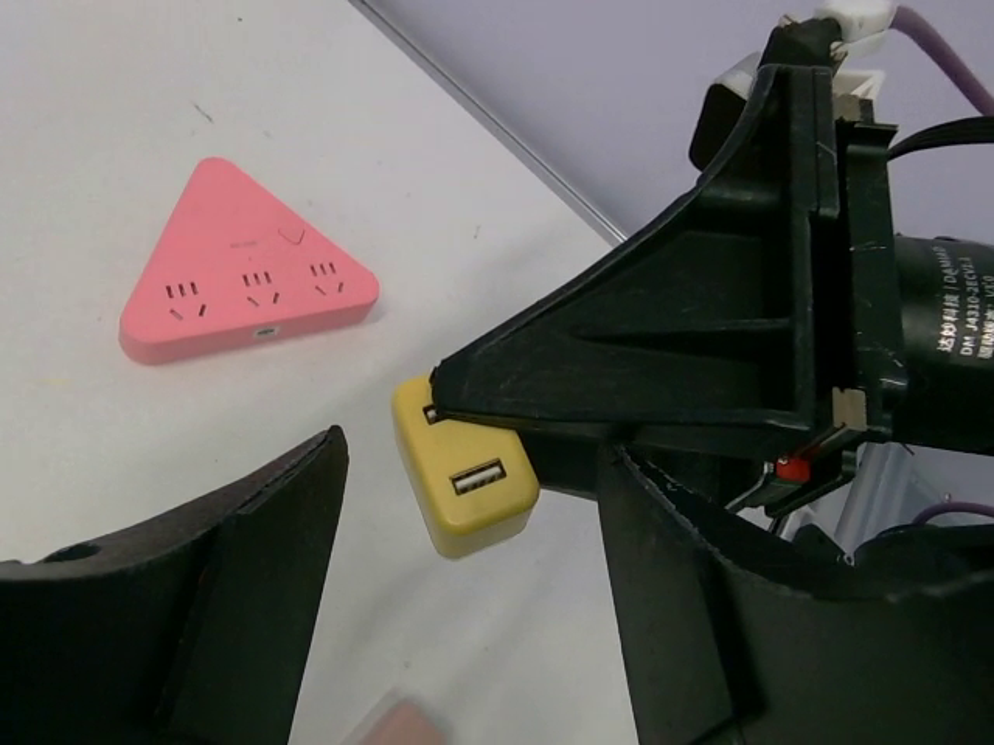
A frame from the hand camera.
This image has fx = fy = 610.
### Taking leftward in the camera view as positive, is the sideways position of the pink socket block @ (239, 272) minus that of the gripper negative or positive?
positive

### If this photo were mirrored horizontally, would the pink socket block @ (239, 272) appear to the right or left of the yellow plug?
right

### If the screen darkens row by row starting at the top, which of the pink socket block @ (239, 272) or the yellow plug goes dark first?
the pink socket block

